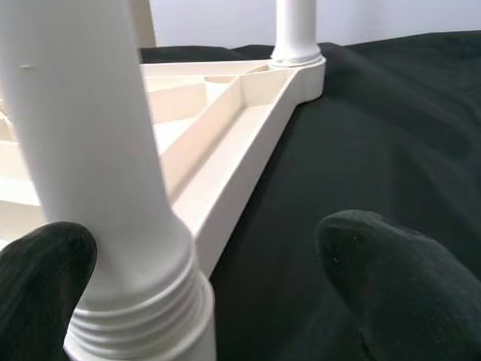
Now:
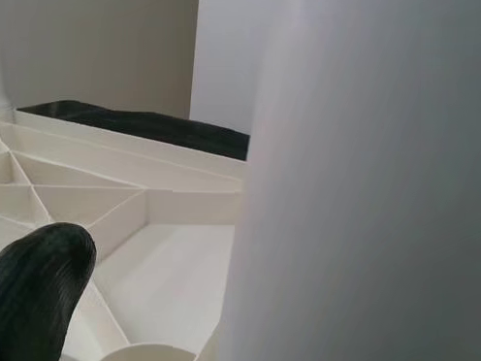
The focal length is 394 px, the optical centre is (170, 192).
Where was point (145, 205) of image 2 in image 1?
hidden
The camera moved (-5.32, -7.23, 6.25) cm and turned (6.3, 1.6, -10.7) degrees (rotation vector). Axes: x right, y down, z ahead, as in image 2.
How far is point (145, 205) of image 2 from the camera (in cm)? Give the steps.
In image 1: hidden, so can't triangulate
Depth by eye ≈ 30.6 cm
